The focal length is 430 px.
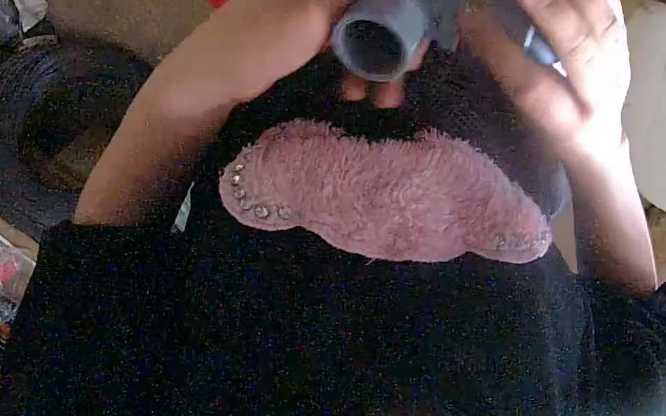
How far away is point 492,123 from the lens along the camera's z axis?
0.265 m

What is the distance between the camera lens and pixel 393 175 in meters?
0.202

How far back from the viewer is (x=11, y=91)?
808mm

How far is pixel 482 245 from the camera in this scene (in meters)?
0.198

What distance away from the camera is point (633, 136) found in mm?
566

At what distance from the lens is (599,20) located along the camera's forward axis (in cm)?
13.9
